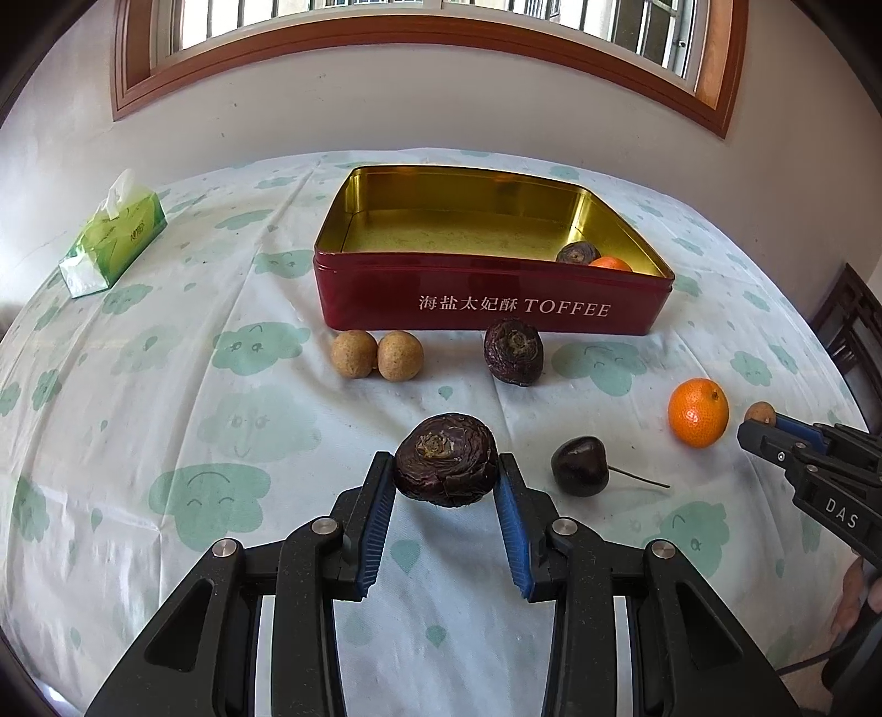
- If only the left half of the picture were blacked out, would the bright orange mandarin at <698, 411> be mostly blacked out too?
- no
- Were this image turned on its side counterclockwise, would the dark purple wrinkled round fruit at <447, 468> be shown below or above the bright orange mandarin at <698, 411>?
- below
